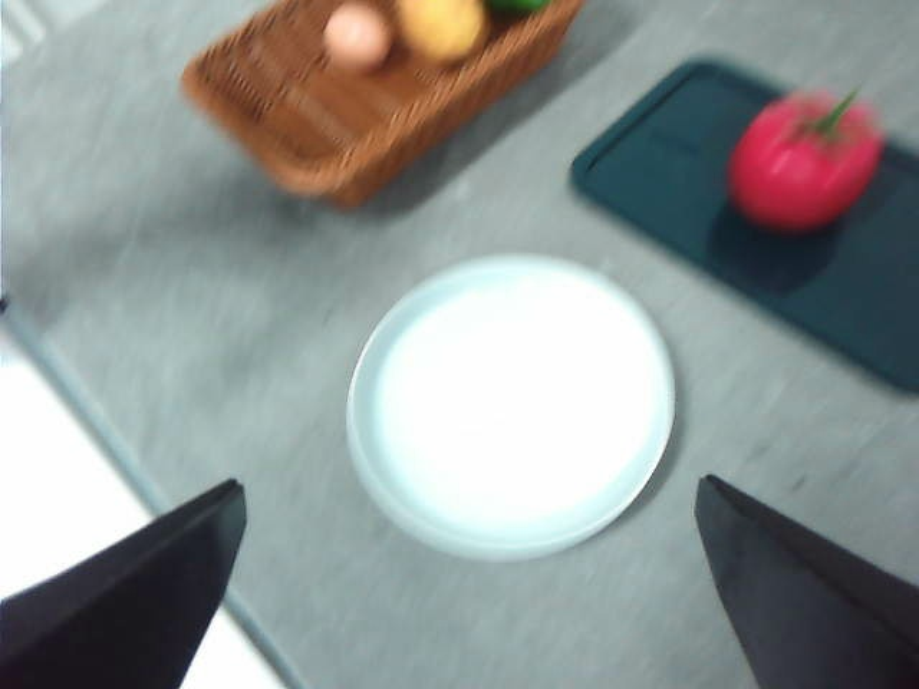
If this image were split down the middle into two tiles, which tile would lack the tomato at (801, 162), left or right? Left
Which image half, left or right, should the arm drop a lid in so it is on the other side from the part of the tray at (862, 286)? Left
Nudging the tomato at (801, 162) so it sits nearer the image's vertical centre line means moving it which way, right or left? Left
